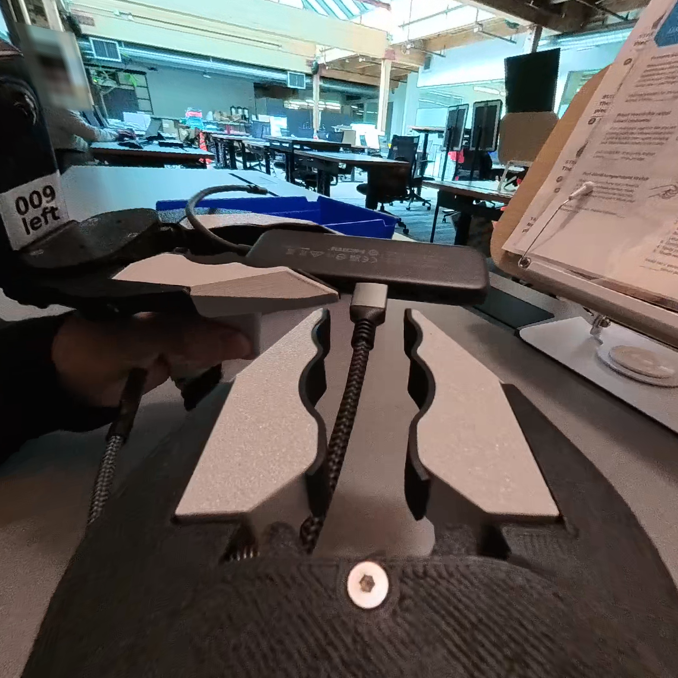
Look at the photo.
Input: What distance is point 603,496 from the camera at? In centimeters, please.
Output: Roughly 6.1 cm.
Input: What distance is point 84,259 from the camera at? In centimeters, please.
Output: Roughly 17.5 cm.
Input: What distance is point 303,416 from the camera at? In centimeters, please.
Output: Roughly 8.3 cm.
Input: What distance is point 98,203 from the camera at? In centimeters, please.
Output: Roughly 89.1 cm.
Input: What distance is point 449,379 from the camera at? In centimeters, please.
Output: Roughly 9.2 cm.
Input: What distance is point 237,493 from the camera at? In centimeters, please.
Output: Roughly 6.7 cm.
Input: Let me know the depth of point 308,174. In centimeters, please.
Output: Roughly 469.2 cm.
